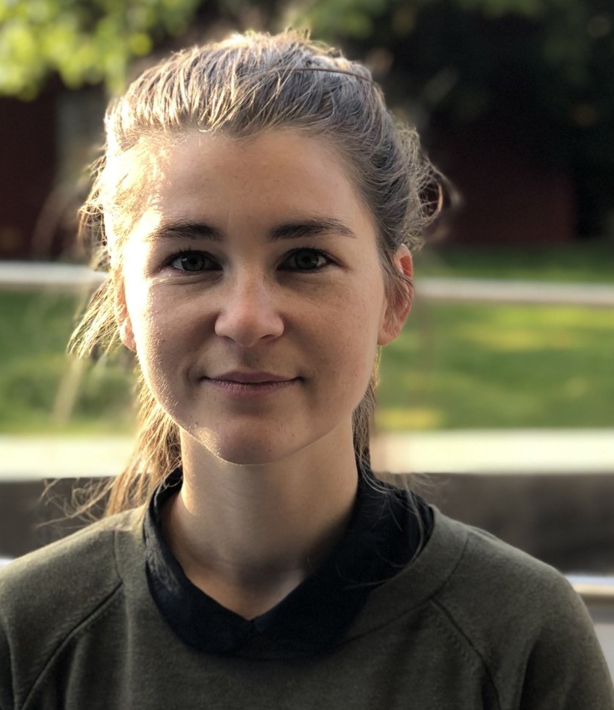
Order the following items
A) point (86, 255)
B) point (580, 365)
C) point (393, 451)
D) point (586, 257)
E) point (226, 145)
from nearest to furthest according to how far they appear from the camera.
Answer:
1. point (226, 145)
2. point (393, 451)
3. point (86, 255)
4. point (580, 365)
5. point (586, 257)

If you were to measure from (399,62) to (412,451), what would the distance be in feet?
36.8

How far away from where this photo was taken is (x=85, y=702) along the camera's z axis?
4.08 ft

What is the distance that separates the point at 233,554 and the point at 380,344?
0.68ft

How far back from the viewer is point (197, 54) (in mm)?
1284

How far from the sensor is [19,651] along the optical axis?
1256 millimetres

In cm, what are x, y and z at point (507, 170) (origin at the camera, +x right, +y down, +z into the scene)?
(217, -200, 1830)

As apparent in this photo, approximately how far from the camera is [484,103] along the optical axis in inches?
669

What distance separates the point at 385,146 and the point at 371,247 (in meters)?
0.08

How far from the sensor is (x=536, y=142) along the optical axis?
59.6 feet

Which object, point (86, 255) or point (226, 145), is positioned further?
point (86, 255)

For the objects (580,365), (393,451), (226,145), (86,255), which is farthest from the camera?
(580,365)

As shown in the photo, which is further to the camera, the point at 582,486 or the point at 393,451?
the point at 582,486

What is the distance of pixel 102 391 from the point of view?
282 inches

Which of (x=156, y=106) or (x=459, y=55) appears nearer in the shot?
(x=156, y=106)

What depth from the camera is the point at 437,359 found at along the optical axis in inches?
383

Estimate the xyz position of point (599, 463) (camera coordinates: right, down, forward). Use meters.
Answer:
(0.93, 0.35, 5.36)

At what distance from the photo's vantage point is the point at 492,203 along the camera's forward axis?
720 inches

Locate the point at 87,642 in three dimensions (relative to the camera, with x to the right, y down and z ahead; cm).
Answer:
(-17, 22, 125)

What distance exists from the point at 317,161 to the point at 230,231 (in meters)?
0.08

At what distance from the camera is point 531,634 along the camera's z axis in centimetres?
120

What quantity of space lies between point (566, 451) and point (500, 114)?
12.9 metres

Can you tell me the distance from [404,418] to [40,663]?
20.3ft
